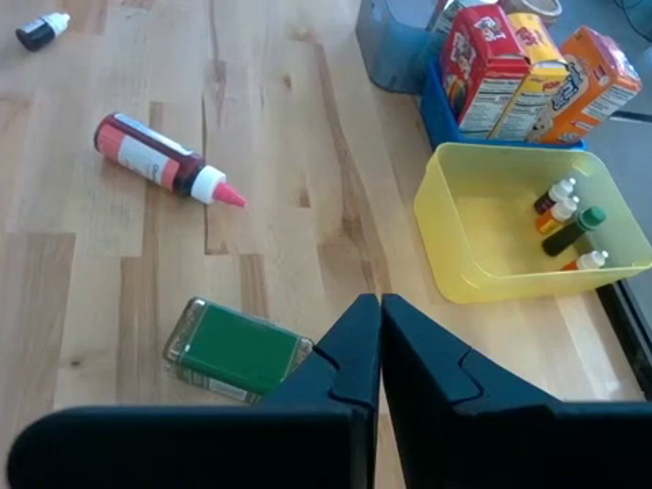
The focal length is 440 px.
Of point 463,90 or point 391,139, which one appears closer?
point 463,90

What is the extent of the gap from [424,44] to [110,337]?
375mm

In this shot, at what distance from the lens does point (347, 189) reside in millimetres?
401

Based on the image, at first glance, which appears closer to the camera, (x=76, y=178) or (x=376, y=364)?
(x=376, y=364)

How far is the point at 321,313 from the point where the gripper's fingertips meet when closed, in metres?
0.230

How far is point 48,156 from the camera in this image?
34.5 cm

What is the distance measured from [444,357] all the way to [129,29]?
1.565 ft

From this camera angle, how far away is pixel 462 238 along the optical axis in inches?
12.72

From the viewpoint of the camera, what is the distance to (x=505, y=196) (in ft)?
1.443

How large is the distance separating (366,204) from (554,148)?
18.4 centimetres

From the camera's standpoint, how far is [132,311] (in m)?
0.303

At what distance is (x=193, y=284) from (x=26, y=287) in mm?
104

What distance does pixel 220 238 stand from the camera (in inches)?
13.62

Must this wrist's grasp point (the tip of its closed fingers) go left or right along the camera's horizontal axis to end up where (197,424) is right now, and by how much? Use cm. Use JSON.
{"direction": "left", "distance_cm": 2.6}

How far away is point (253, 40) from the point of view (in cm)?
47.2

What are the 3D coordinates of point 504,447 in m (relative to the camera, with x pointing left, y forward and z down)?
(-0.018, 0.043, 0.020)

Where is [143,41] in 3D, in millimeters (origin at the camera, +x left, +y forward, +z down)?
(175, 431, -195)

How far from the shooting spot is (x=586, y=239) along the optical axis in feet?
1.314

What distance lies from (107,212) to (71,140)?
0.075m

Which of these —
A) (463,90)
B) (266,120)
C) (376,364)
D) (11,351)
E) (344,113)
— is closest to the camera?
(376,364)

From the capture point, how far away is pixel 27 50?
39.1cm

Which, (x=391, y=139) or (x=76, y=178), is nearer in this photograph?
(x=76, y=178)

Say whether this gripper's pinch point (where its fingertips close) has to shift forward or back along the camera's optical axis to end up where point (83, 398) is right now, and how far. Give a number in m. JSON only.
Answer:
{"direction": "forward", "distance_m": 0.162}

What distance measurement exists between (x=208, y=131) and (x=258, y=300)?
166 mm

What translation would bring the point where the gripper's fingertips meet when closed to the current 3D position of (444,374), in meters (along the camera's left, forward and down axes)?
(-0.002, -0.043, 0.001)

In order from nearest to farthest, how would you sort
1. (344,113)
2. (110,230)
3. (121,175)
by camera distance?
(110,230) < (121,175) < (344,113)

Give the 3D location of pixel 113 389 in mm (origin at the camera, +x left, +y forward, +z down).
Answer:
(130, 277, 89)
